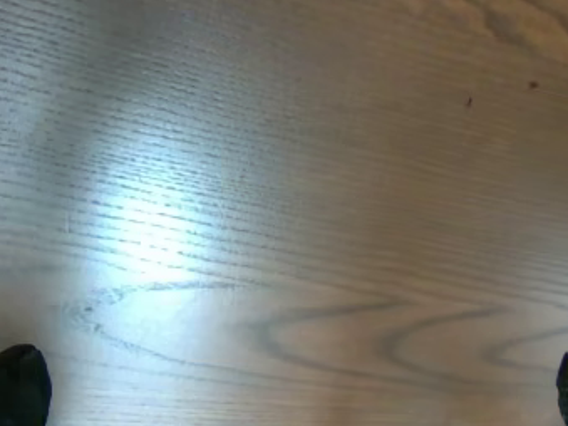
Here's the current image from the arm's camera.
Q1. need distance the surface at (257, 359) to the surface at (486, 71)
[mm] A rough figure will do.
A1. 238 mm.

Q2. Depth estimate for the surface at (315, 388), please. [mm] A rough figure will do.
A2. 412 mm.

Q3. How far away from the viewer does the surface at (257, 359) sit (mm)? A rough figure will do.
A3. 381 mm.

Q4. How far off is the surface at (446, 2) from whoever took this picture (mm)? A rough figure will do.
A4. 256 mm.

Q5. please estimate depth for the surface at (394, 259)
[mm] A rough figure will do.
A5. 350 mm.

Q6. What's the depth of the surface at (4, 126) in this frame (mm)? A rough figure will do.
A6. 254 mm.

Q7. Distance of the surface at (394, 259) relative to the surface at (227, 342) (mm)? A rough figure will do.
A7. 123 mm.

